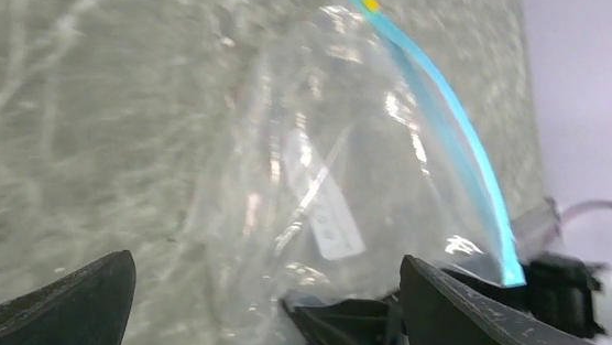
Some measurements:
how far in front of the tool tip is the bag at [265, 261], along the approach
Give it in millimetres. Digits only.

131

